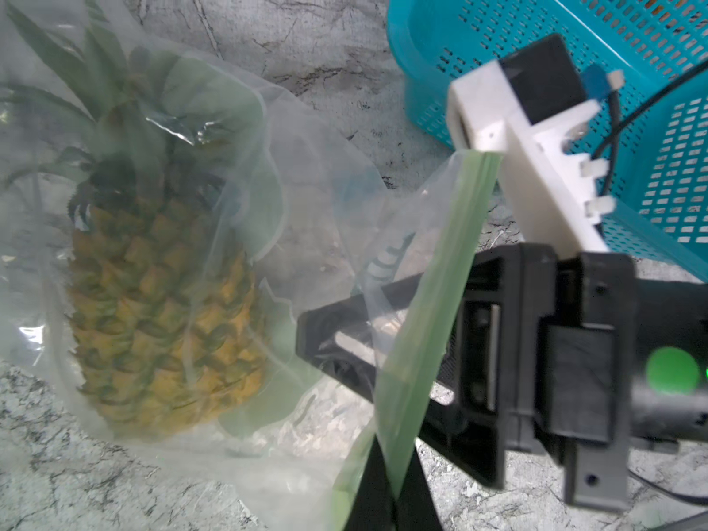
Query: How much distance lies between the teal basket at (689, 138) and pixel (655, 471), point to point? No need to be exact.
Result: The distance is about 37 cm.
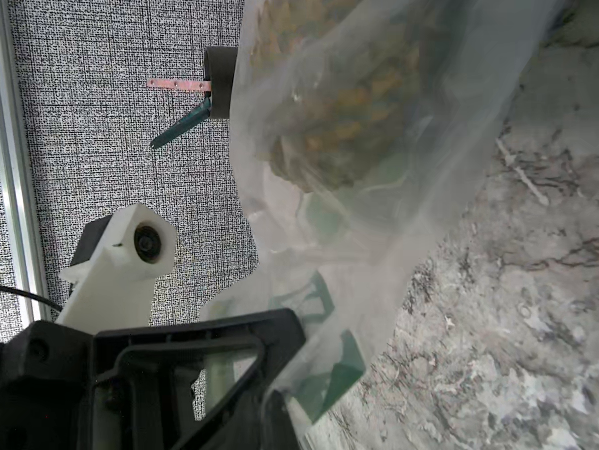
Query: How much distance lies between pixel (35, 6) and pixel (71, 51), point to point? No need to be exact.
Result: The distance is about 7 cm.
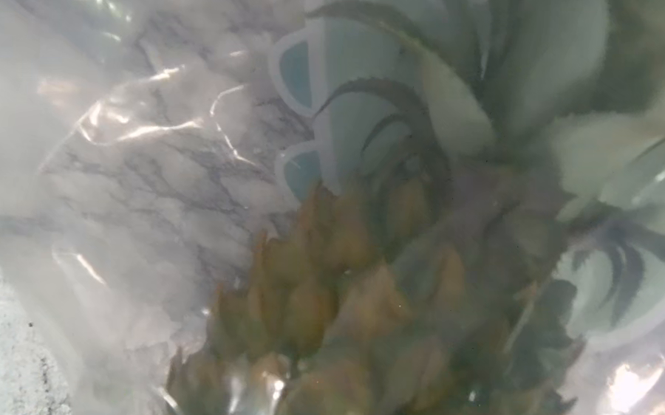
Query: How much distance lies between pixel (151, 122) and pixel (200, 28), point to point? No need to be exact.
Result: The distance is about 3 cm.
